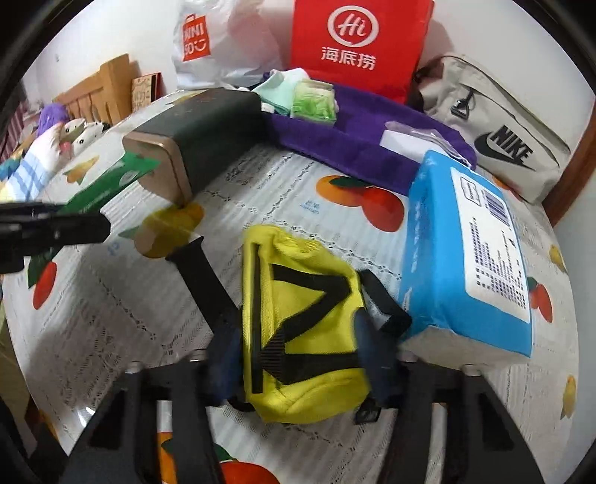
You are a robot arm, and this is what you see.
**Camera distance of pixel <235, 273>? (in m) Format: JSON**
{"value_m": 0.146}

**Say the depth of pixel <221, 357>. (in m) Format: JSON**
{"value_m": 0.073}

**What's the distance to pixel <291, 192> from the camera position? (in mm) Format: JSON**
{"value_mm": 194}

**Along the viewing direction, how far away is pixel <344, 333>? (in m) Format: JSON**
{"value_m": 0.107}

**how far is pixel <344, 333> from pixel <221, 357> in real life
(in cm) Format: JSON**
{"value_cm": 6.1}

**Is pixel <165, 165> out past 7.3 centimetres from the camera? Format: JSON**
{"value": true}

